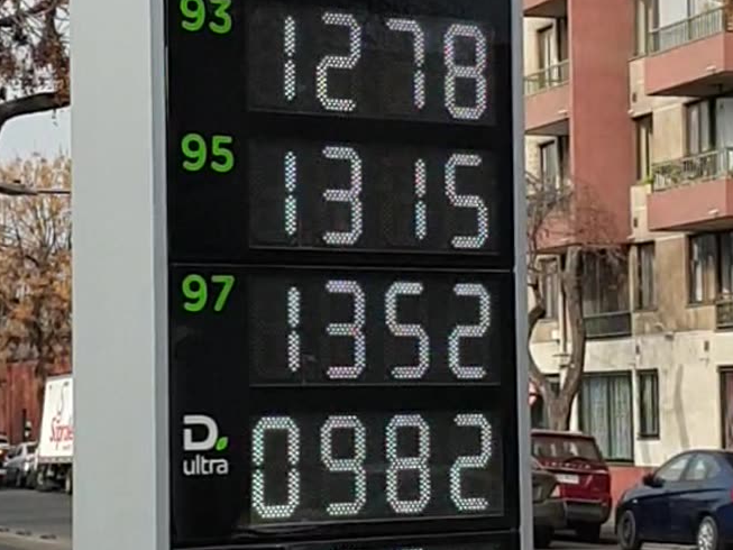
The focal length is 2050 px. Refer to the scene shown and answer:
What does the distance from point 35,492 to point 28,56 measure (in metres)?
45.1

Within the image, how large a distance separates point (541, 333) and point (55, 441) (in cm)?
1462

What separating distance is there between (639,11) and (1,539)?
1891 cm

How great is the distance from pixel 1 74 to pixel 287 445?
14.2m

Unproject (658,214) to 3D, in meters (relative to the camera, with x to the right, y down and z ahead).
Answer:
(6.11, -1.26, 43.16)

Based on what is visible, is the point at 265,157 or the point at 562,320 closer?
the point at 265,157

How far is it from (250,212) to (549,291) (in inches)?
1751

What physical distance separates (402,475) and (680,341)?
38.9 metres

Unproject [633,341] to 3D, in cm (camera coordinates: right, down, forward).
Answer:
(595, 149, 4598)

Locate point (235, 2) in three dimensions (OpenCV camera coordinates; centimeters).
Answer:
(-35, -72, 542)

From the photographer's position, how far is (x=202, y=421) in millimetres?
5258

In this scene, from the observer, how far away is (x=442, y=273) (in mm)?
5653

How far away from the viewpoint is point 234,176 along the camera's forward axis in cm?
540

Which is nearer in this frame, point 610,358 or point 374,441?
point 374,441

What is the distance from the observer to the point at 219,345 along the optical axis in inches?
209

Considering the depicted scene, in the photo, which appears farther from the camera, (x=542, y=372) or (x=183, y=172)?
(x=542, y=372)

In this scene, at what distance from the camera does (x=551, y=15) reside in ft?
162

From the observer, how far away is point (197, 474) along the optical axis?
17.2 ft

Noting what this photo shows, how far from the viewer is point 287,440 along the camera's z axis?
5.37 metres

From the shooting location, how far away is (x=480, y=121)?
18.9 feet

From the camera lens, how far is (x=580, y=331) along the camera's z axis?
4516 cm
